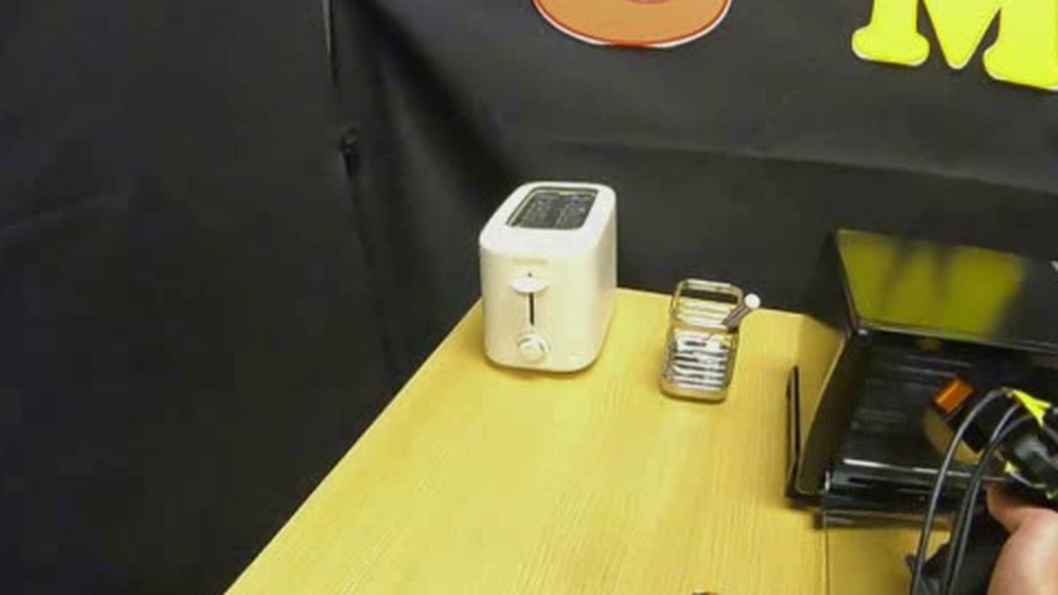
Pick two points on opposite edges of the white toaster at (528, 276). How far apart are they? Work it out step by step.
True size ≈ 13.0 cm
Edges: (481, 276), (614, 276)
Size in pixels = 614 - 481 = 133 px
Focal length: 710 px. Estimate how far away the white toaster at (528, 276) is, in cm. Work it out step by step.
Distance = focal length * true size / size in pixels = 710 * 13.0 / 133 = 69.4 cm
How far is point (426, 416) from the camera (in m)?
0.643
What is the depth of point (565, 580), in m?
0.470
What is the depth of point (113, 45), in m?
0.587
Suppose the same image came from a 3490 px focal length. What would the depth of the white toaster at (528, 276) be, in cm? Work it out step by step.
Distance = focal length * true size / size in pixels = 3490 * 13.0 / 133 = 341.1 cm
